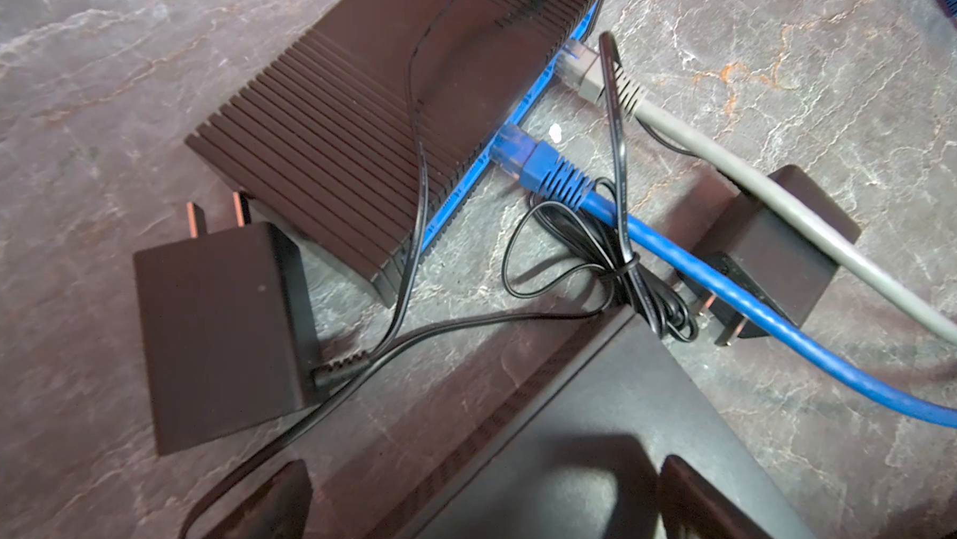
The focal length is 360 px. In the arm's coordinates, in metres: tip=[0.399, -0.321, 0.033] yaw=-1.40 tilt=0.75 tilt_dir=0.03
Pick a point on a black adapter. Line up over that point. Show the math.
Black adapter: at (226, 312)
Where the gripper would land: (479, 481)
Gap right in the image ≈ -0.065 m
Gap up in the image ≈ 0.040 m
Image right, in the arm's axes = (cos(yaw), sin(yaw)) = (cos(-1.40), sin(-1.40)) = (0.170, -0.985)
Image up, in the arm's axes = (-sin(yaw), cos(yaw)) = (0.985, 0.170)
Move = gap right * image right + gap up * image up = -0.065 * (0.170, -0.985) + 0.040 * (0.985, 0.170) = (0.028, 0.071) m
New position = tip + move = (0.399, -0.321) + (0.028, 0.071) = (0.427, -0.250) m
Length of the move = sqrt(0.028^2 + 0.071^2) = 0.076 m
Lined up before moving (within 0.02 m)? 0.076 >= 0.02, so no
